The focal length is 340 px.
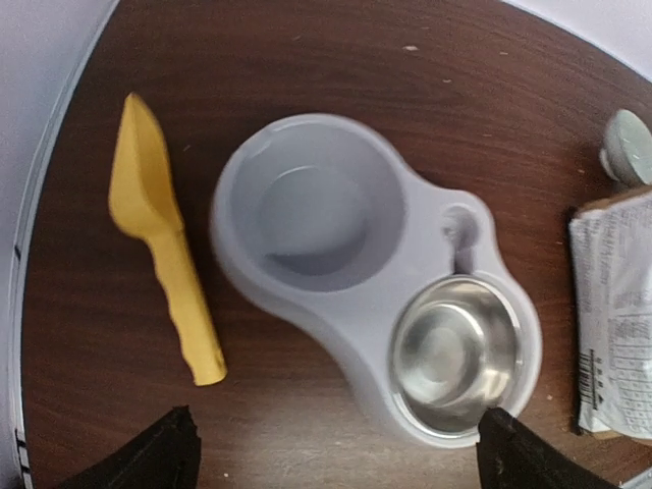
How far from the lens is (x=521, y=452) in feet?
0.220

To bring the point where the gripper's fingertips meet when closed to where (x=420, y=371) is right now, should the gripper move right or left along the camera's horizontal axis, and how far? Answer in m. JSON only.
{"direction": "right", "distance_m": 0.064}

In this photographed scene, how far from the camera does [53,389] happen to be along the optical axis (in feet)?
0.702

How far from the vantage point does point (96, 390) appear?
0.729 ft

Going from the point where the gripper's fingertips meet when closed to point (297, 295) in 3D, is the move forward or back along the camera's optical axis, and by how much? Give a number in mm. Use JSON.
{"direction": "forward", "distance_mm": 119}

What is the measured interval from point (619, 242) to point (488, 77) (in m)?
0.238

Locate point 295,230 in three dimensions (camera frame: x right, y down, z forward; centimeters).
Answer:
(-3.1, -1.9, 26.5)

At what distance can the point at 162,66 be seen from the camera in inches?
11.13

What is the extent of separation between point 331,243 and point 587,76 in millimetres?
492

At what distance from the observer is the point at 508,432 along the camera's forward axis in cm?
7.5

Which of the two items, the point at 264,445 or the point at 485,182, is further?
the point at 485,182

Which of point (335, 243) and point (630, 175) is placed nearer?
point (335, 243)

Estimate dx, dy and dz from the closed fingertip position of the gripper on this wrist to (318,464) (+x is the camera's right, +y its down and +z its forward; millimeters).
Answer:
(-15, 114, 147)

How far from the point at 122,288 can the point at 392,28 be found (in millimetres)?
385

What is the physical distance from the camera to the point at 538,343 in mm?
233

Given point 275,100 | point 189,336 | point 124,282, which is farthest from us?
point 275,100

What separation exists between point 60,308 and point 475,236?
34.7 cm

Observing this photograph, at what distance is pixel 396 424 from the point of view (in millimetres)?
207

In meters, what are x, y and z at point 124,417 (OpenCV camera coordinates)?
(-0.172, 0.132, 0.223)

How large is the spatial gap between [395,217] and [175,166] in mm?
188

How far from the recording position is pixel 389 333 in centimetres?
21.6

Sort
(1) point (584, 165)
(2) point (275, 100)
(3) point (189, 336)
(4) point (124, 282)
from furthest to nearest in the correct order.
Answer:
1. (1) point (584, 165)
2. (2) point (275, 100)
3. (4) point (124, 282)
4. (3) point (189, 336)

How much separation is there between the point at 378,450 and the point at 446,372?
0.086 m

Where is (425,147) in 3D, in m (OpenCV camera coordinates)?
(0.085, -0.101, 0.305)

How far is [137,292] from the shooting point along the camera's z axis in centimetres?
24.3

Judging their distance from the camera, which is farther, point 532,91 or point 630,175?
point 532,91

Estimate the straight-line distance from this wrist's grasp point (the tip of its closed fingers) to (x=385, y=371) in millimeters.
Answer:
123
